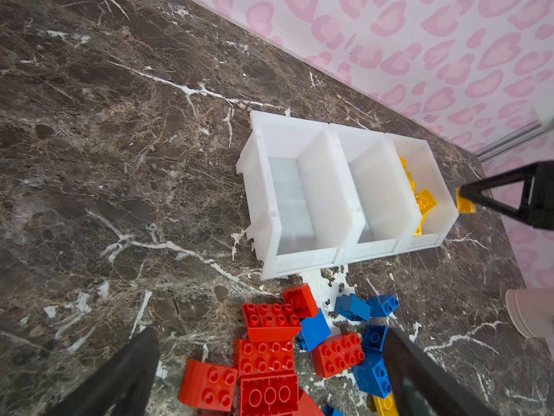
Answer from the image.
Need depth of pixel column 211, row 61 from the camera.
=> 15.1 in
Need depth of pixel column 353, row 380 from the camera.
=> 11.9 in
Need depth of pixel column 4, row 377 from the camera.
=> 6.7 in
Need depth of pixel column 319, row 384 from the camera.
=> 11.1 in
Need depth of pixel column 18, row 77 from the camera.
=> 9.6 in
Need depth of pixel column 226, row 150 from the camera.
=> 13.2 in
